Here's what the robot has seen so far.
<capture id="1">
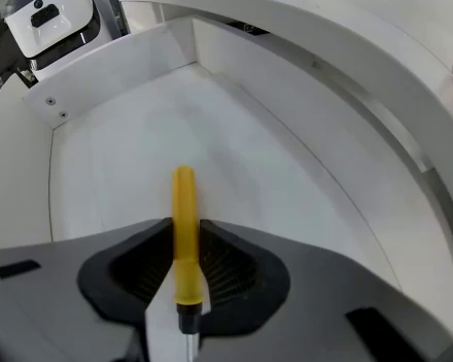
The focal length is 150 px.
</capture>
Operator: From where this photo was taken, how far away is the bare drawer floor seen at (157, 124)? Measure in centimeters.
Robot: I'd estimate 15.6 cm.
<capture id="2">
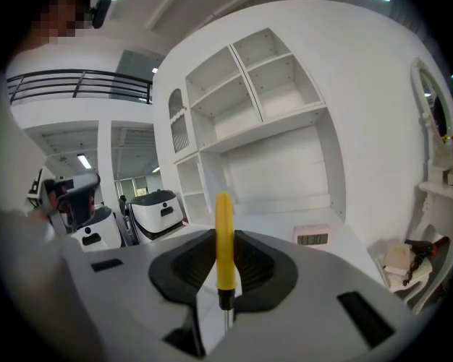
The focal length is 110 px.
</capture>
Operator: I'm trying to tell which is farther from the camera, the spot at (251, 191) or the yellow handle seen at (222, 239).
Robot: That's the spot at (251, 191).
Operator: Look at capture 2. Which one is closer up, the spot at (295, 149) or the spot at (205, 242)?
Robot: The spot at (205, 242) is closer to the camera.
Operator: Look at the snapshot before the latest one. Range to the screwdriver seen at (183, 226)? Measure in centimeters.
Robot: Approximately 11.2 cm.
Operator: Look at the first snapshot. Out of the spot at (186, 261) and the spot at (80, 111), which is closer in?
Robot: The spot at (186, 261), by the look of it.
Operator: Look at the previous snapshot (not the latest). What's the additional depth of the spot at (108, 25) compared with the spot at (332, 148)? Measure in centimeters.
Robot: About 49.7 cm.
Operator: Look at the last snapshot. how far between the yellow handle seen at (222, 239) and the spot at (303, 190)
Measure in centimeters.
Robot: Around 71.9 cm, point to point.
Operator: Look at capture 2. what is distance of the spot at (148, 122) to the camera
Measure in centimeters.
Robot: The depth is 166.6 cm.
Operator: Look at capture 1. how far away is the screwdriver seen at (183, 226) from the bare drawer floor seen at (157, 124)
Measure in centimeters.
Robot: Somewhere around 11.7 cm.
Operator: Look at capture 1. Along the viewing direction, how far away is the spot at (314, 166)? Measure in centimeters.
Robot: Maybe 14.6 cm.
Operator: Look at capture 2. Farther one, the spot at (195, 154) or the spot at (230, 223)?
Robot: Probably the spot at (195, 154).
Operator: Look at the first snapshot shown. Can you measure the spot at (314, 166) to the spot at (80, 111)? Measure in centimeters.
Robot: Around 32.0 cm.
